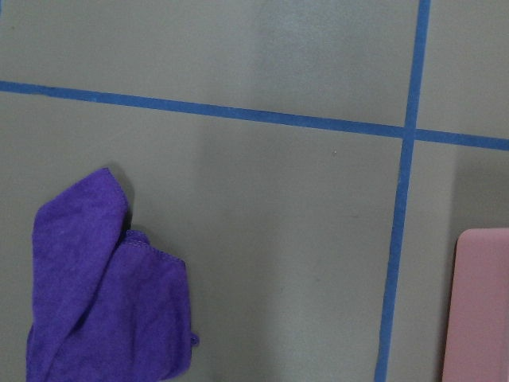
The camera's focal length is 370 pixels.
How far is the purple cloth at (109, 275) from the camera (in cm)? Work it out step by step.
Physical span ~ 12.5 cm
Endpoints: (33, 275), (185, 275)
Apparent span = 185 - 33 = 152 px
Distance from the camera = focal length * physical span / apparent span = 370 * 12.5 / 152 = 30.4 cm
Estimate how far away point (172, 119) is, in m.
0.338
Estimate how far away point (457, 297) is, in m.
0.300
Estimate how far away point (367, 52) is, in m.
0.327
